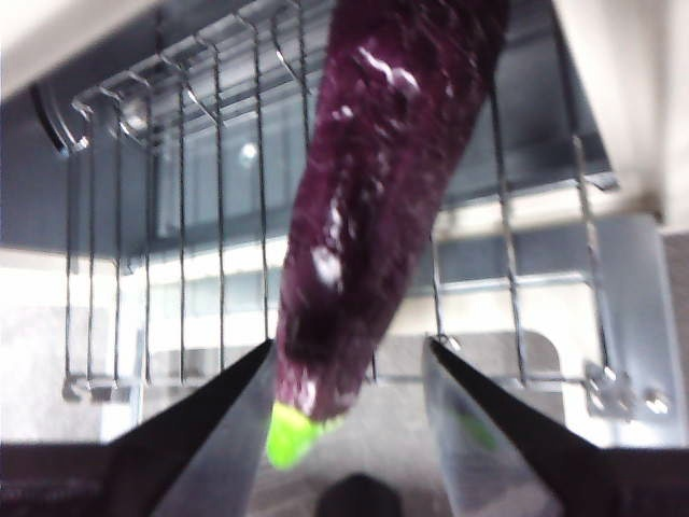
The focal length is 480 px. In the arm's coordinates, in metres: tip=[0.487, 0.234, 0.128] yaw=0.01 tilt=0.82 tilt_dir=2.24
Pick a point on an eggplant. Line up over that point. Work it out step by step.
Eggplant: at (407, 81)
Going straight down, the gripper lands at: (352, 350)
Gap right in the image: about 0.029 m
Gap up in the image: about 0.062 m
Image right, in the arm's axes = (cos(yaw), sin(yaw)) = (cos(0.01), sin(0.01)) = (1.000, 0.010)
Image up, in the arm's axes = (-sin(yaw), cos(yaw)) = (-0.010, 1.000)
Move = gap right * image right + gap up * image up = 0.029 * (1.000, 0.010) + 0.062 * (-0.010, 1.000) = (0.028, 0.062) m
Target = tip + move = (0.487, 0.234) + (0.028, 0.062) = (0.515, 0.296) m
Distance to move = sqrt(0.028^2 + 0.062^2) = 0.068 m
Lined up already (within 0.02 m)? 0.068 >= 0.02, so no
